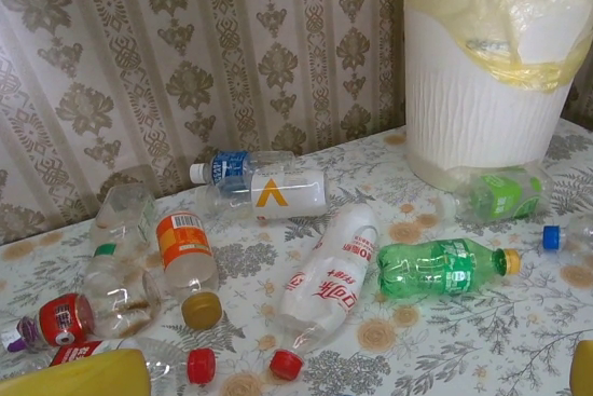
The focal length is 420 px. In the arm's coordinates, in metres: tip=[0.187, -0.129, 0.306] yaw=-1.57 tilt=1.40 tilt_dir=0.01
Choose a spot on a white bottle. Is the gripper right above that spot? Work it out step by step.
White bottle: pixel (323, 276)
Where the gripper would land: below the picture
Gap right in the picture: about -0.040 m
Gap up in the picture: about 0.279 m
Picture right, in the arm's axes = (cos(yaw), sin(yaw)) = (cos(-1.57), sin(-1.57)) = (0.001, -1.000)
Picture up, in the arm's axes = (-sin(yaw), cos(yaw)) = (1.000, 0.001)
Move = gap right * picture right + gap up * picture up = -0.040 * (0.001, -1.000) + 0.279 * (1.000, 0.001) = (0.279, 0.040) m
Target = tip + move = (0.187, -0.129) + (0.279, 0.040) = (0.466, -0.089) m
Distance to move = sqrt(0.279^2 + 0.040^2) = 0.282 m
Lined up (within 0.02 m)? 0.282 >= 0.02, so no
